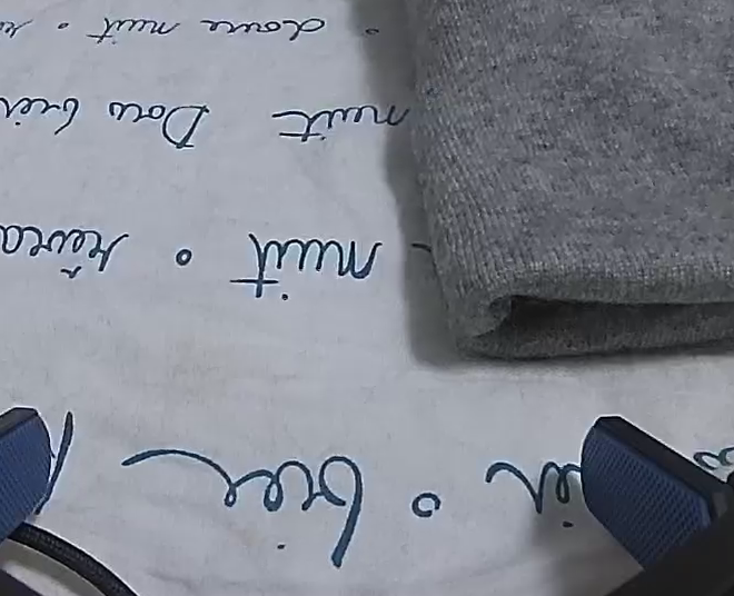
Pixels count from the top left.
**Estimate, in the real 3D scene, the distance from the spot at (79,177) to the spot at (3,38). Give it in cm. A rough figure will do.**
Best guess: 12 cm.

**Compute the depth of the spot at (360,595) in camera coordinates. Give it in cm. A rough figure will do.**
It's about 14 cm away.

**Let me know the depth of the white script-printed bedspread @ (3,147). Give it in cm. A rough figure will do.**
It's 25 cm away.

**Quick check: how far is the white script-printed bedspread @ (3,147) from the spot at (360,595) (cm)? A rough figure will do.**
18 cm or so.

